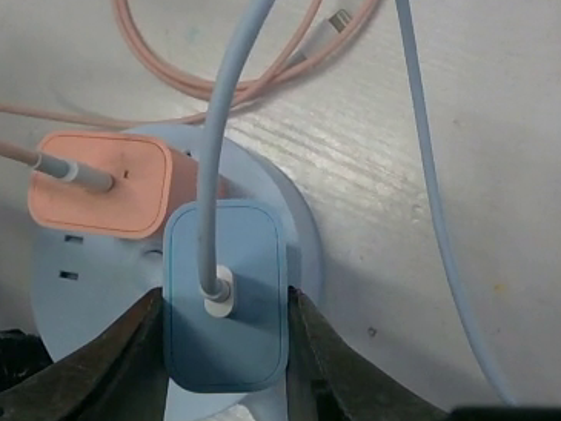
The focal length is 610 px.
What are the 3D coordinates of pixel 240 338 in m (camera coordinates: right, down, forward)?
(-0.009, 0.028, 0.128)

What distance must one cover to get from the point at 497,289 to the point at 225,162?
0.321 ft

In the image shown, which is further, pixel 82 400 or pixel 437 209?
pixel 437 209

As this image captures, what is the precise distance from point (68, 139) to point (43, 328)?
8.0cm

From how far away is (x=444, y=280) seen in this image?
20.0 centimetres

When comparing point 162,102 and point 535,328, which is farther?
point 162,102

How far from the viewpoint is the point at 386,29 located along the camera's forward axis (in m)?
0.213

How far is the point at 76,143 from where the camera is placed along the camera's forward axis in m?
0.157

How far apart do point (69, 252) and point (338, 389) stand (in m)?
0.144

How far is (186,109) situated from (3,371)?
0.113 metres

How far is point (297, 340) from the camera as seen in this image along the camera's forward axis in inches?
4.90

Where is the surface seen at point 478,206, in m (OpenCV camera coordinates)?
(0.064, -0.001, 0.199)

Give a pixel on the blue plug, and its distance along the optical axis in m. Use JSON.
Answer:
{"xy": [226, 269], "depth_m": 0.130}

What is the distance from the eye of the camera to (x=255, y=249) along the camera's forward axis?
0.132 metres

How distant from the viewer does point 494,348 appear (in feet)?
0.636

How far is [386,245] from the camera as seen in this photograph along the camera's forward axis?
0.675ft

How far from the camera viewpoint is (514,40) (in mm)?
201

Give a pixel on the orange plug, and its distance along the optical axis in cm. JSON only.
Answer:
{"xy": [106, 182], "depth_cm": 15.1}
